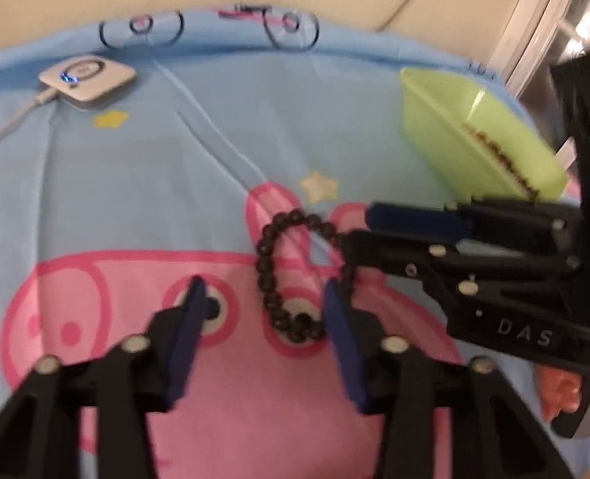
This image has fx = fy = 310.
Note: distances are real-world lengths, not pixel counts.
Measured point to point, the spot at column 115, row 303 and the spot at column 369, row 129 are 0.228 metres apart.
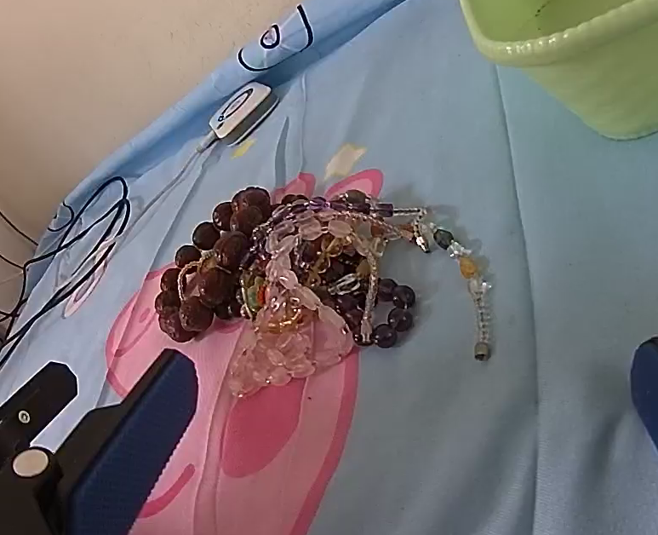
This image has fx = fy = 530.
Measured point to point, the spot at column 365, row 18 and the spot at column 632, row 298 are 0.339 metres apart.
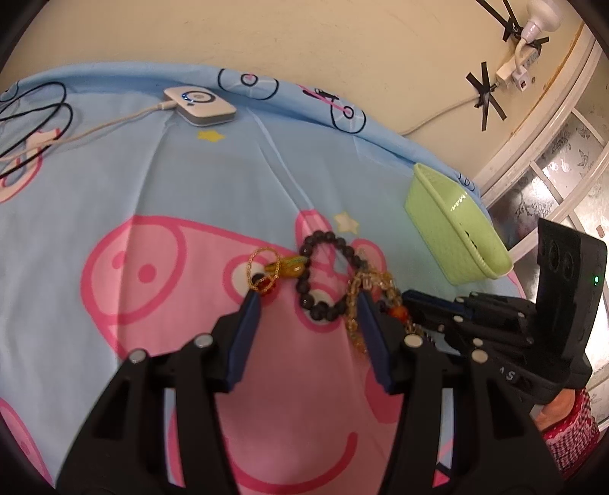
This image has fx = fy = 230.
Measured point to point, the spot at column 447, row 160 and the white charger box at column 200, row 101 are 0.561 metres apart.
